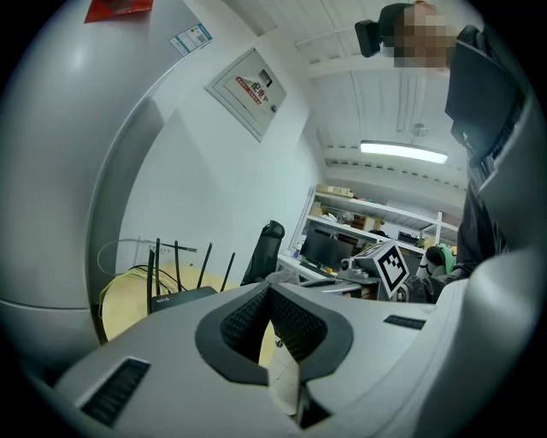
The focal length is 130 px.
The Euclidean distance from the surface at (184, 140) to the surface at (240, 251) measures 0.81 metres.
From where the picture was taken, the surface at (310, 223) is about 2.46 metres away.
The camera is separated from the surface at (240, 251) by 0.98 metres.
